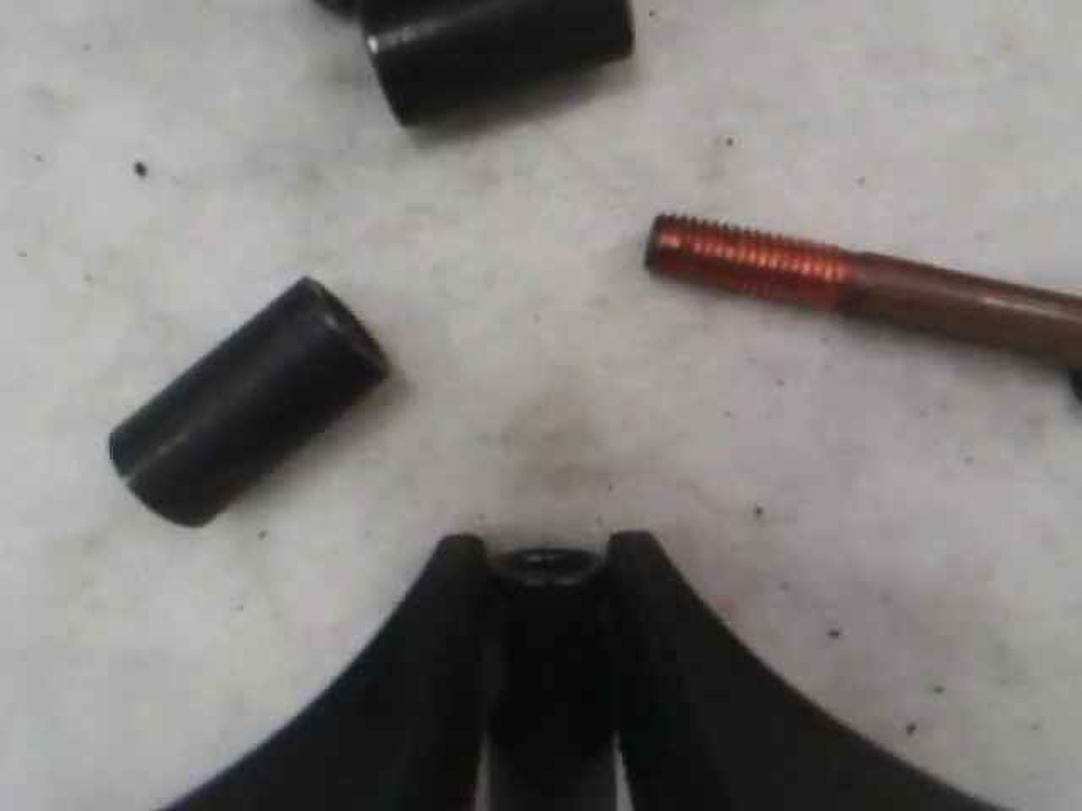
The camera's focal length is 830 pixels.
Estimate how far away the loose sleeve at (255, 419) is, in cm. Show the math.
True size: about 1.6 cm
Edges: (204, 355), (285, 456)
Apparent size = sqrt((285 - 204)^2 + (456 - 355)^2) = 129 px
Depth = focal length * true size / apparent size = 830 * 1.6 / 129 = 10.3 cm
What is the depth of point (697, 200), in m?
0.11
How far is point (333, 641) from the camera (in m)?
0.12
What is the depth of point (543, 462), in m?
0.11
